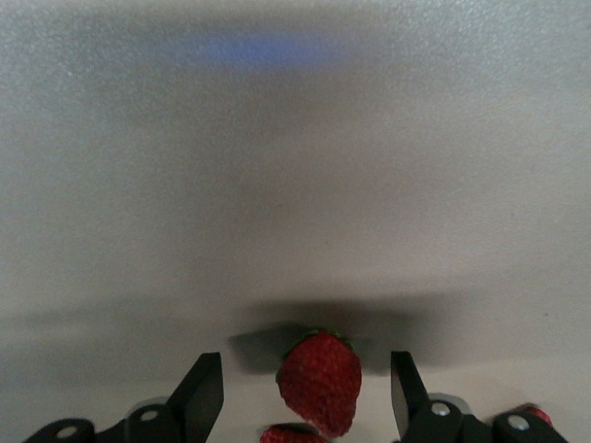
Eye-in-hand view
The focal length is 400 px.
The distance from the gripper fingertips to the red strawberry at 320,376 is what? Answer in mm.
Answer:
The Euclidean distance from the gripper fingertips to the red strawberry at 320,376 is 24 millimetres.
